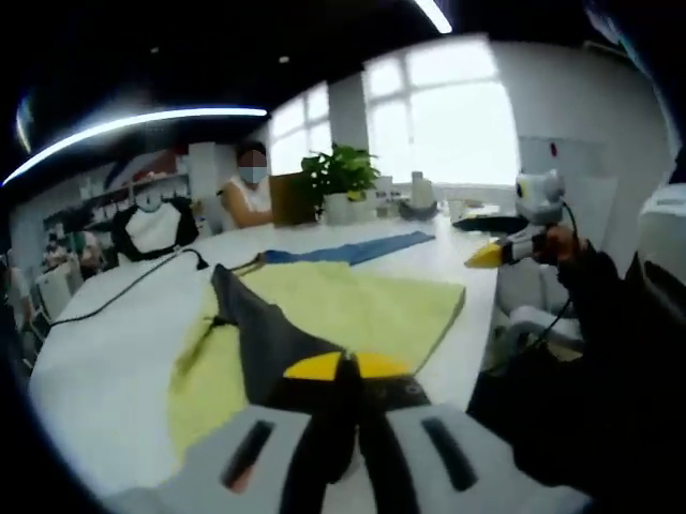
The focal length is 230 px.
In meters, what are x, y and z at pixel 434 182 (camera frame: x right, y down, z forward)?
(0.931, -0.777, 2.235)

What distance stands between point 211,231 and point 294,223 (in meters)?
0.869

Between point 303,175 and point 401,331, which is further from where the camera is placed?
point 303,175

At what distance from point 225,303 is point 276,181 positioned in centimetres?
80.6

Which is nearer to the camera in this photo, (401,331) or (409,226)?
(401,331)

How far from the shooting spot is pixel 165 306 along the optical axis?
29.1 centimetres

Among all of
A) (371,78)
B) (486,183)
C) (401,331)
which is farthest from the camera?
(371,78)

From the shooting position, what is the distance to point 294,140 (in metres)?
3.474

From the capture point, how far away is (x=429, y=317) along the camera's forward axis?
0.235m

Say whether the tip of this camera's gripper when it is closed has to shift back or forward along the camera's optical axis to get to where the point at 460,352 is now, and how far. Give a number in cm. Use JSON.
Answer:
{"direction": "forward", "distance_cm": 5.3}

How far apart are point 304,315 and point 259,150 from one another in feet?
4.608

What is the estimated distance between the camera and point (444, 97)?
1.808 meters

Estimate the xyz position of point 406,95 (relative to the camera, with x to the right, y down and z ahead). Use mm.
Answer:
(666, -1830, 2063)

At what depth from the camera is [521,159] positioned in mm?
1489

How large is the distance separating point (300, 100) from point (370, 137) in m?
1.697

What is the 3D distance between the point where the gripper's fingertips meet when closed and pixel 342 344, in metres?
0.096

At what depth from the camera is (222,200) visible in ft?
4.213

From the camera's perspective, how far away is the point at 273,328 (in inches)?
9.16

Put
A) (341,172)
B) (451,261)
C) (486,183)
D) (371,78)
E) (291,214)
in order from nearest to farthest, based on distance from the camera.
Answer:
(451,261) → (341,172) → (291,214) → (486,183) → (371,78)

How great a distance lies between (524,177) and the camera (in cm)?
23.1

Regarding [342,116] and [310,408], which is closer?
[310,408]

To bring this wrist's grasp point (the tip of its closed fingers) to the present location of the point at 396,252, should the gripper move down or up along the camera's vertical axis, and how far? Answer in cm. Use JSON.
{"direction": "up", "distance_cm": 5.4}

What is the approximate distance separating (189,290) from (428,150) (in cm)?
246.7

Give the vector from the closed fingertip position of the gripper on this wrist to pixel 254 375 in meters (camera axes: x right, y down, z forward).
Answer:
(-0.080, 0.056, 0.038)

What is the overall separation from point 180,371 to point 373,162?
282.1 cm

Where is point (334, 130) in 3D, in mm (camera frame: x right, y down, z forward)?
(-202, -1743, 2813)

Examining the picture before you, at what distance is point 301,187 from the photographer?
39.28 inches
